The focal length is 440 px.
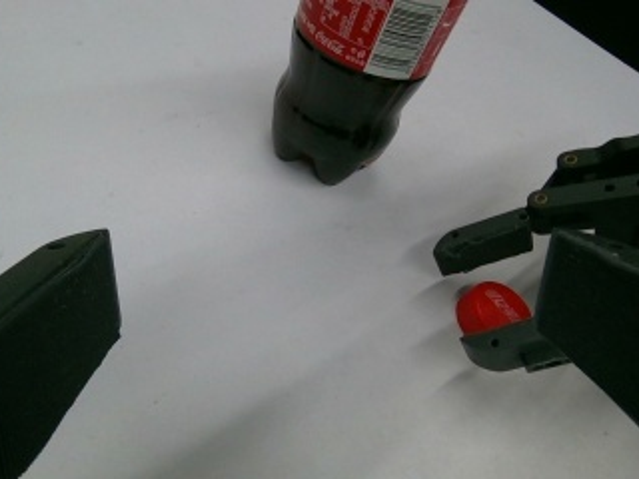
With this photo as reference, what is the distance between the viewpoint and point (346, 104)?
0.602 feet

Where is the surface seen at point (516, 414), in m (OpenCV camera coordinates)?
(0.078, 0.070, 0.176)

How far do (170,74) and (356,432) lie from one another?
202mm

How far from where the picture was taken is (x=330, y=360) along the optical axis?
0.542ft

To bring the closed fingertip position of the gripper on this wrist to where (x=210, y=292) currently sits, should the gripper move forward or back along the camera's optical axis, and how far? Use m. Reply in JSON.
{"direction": "forward", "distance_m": 0.058}

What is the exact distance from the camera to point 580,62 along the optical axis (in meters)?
0.418

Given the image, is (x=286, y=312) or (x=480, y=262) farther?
(x=480, y=262)

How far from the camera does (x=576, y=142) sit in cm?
32.3

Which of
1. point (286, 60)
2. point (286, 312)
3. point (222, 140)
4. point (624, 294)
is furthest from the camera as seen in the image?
point (286, 60)

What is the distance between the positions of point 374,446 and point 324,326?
0.047 m

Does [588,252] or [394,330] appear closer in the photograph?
[588,252]

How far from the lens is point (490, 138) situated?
11.46 inches

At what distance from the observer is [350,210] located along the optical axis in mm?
215

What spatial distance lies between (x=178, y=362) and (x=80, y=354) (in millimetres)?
73

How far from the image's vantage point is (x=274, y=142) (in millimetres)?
218

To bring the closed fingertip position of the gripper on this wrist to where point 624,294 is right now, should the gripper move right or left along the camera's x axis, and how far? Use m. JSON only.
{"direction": "right", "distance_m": 0.053}

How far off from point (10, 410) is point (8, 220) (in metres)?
0.125

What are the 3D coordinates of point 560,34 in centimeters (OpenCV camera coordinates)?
(24.3, -20.8, 44.9)

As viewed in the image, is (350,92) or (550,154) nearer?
(350,92)

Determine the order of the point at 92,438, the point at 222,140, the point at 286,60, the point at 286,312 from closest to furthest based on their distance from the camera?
the point at 92,438 → the point at 286,312 → the point at 222,140 → the point at 286,60

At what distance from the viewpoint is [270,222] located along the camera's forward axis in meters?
0.195

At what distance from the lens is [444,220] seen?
0.231 metres

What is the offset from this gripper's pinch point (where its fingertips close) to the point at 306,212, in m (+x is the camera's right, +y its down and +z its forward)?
(-0.006, -0.008, 0.098)

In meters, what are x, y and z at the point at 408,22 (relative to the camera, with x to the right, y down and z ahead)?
(0.031, -0.077, 0.155)

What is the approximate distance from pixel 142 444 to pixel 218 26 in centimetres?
24.7

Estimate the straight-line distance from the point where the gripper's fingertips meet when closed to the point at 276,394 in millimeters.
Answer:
75

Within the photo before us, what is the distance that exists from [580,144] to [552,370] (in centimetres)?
20.1
